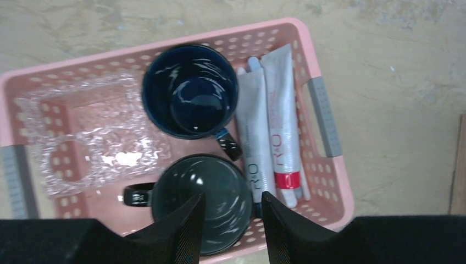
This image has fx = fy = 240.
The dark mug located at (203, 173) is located 2.8 inches from the end effector's fingertips.
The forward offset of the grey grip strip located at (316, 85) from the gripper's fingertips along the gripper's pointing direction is 4.7 inches.
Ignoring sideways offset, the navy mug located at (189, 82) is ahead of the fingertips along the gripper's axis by 6.2 inches.
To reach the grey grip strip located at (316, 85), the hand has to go right.
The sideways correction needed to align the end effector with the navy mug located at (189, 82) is 1.9 inches to the left.
